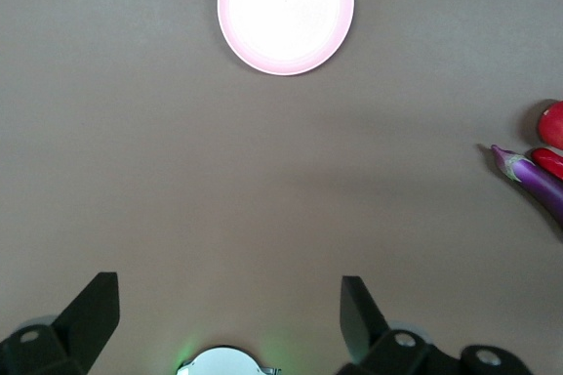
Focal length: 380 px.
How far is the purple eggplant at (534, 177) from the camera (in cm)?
57.0
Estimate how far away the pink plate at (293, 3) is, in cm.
55.7
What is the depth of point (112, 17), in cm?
58.5
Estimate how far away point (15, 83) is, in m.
0.616
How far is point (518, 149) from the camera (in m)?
0.613
